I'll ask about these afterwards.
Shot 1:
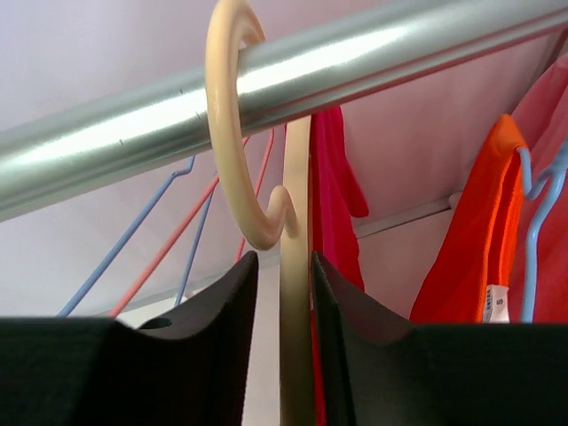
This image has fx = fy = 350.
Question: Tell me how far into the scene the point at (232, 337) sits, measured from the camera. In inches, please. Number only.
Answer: 3.4

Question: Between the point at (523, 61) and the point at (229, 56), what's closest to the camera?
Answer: point at (229, 56)

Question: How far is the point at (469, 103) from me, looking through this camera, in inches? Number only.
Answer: 17.1

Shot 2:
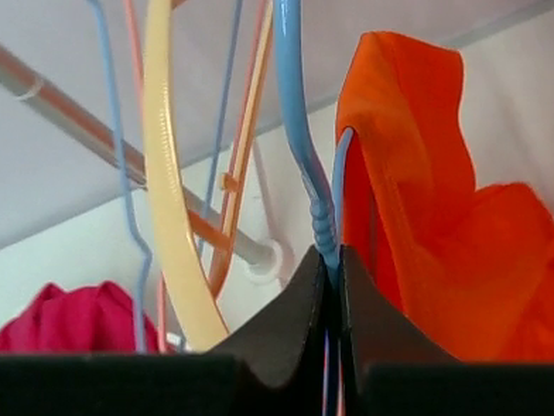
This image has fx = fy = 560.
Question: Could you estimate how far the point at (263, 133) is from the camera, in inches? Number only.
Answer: 30.9

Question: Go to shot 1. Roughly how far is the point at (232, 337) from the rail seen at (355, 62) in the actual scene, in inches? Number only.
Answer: 2.9

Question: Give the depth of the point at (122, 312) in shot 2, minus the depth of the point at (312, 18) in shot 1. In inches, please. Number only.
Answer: 13.3

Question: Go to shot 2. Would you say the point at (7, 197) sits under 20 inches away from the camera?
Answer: No.

